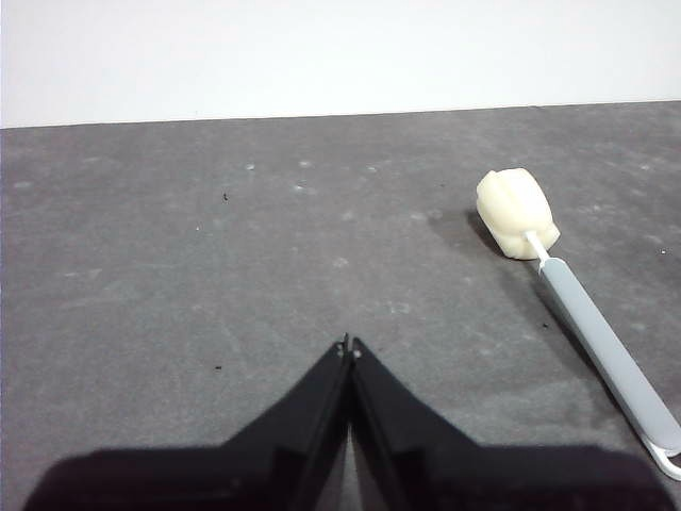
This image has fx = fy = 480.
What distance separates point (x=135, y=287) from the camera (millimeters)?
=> Around 361 millimeters.
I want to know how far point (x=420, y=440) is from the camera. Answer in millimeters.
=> Somewhere near 80 millimeters.
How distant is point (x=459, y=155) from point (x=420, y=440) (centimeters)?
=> That's roughly 57.5 centimeters.
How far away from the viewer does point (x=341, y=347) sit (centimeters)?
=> Point (x=341, y=347) sits about 12.3 centimeters away.
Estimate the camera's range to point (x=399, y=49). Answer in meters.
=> About 0.723 meters from the camera.
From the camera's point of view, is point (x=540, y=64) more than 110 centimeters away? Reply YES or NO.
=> NO
